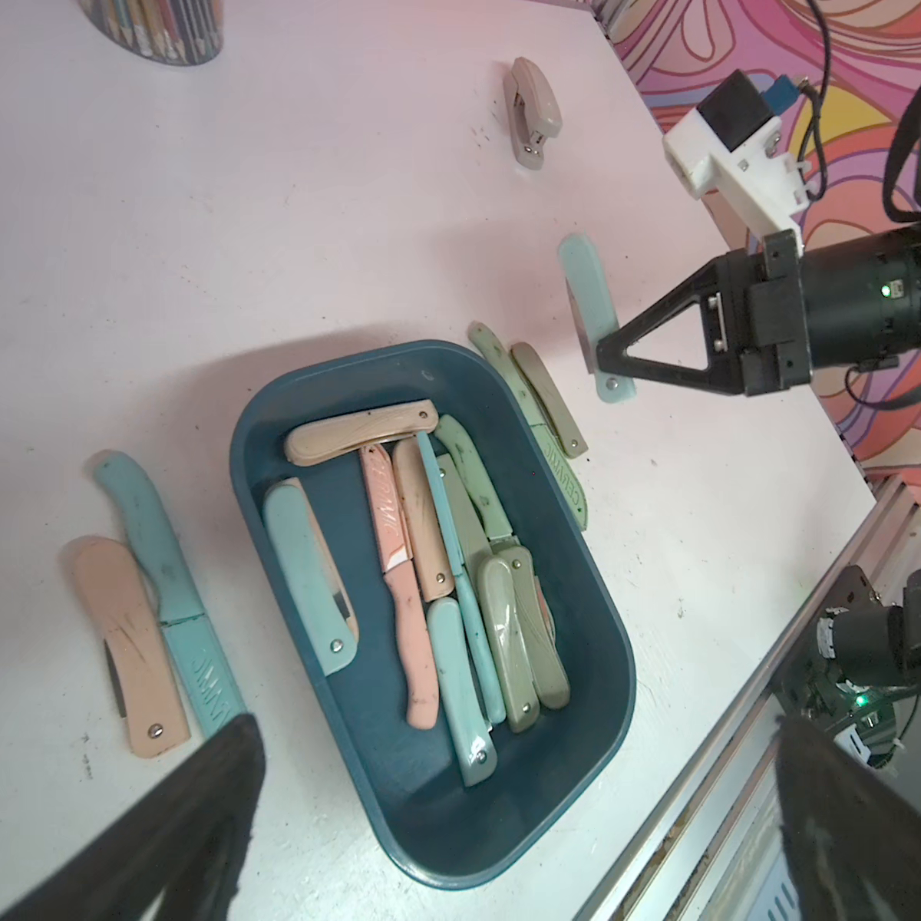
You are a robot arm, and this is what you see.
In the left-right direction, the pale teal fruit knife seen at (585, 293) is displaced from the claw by 0.04 m right.
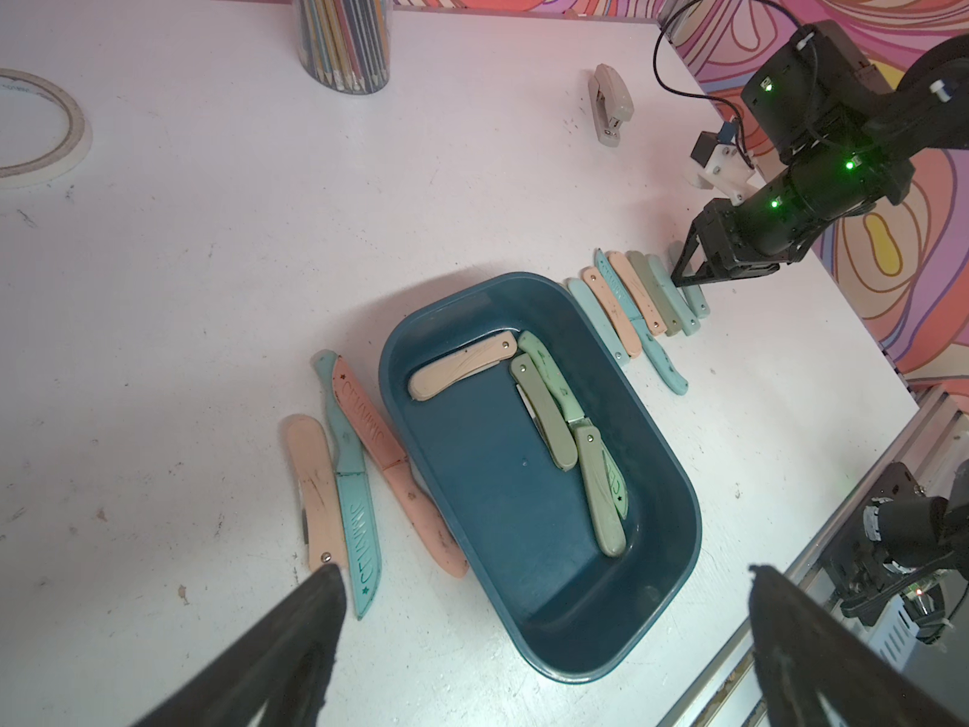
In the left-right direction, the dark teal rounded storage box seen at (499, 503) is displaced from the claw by 0.03 m left.
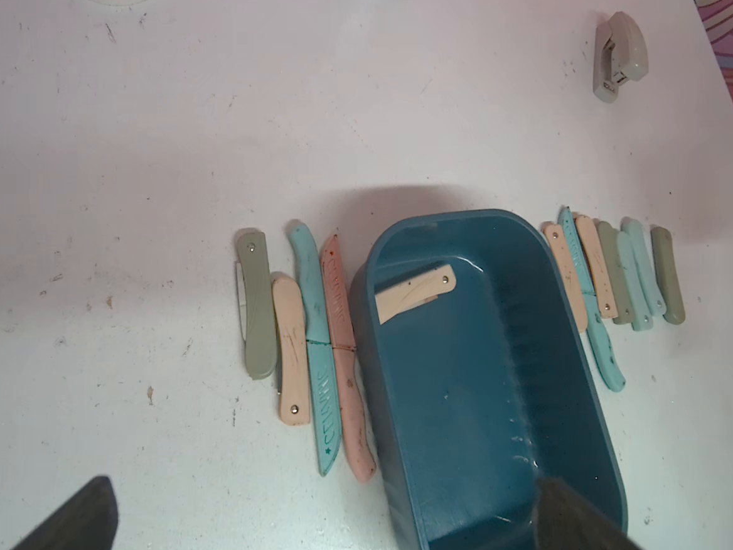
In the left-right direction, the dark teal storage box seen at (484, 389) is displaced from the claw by 0.14 m right.
